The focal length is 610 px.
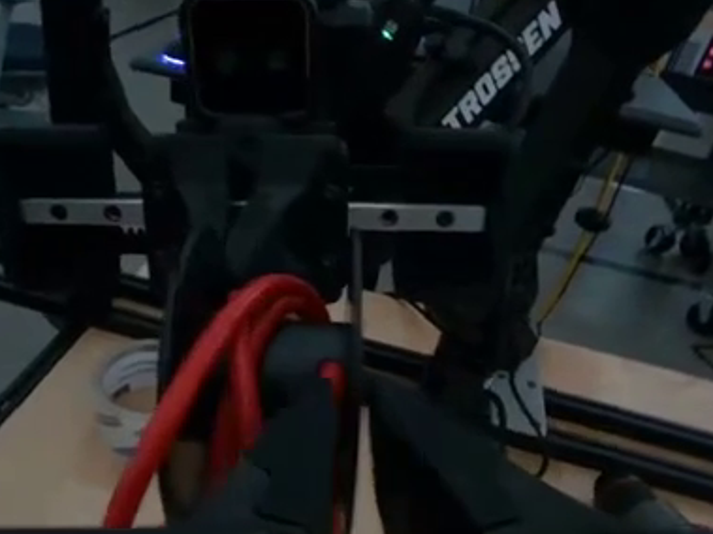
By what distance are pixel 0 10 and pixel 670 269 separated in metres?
2.68

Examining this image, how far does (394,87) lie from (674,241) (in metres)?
2.74

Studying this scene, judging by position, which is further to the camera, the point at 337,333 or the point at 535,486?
the point at 337,333

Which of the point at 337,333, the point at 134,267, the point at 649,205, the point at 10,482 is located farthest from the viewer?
the point at 649,205

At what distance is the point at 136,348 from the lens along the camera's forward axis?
50.6cm

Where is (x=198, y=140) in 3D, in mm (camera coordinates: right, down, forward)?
(-53, -42, 202)

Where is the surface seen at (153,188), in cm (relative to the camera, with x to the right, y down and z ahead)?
(-7.0, -2.7, 20.4)

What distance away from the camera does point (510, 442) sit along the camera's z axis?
552mm

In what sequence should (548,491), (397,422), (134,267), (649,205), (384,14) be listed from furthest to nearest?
(649,205) > (134,267) > (384,14) > (397,422) > (548,491)

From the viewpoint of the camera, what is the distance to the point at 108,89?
46.3 centimetres

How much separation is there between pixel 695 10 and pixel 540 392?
0.33 metres

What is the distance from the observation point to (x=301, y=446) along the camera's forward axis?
7.5cm

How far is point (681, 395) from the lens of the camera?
2.198 feet

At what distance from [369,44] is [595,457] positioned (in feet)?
1.44

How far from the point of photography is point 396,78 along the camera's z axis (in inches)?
12.16

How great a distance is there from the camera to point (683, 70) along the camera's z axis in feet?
8.29

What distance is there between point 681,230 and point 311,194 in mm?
2831

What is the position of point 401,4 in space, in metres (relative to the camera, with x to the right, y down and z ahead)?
(0.020, -0.123, 0.296)

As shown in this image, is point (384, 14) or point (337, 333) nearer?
point (337, 333)

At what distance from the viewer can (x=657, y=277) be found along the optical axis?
100.43 inches

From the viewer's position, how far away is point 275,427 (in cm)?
8.0

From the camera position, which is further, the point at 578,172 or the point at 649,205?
the point at 649,205

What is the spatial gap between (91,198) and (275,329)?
5.07 inches
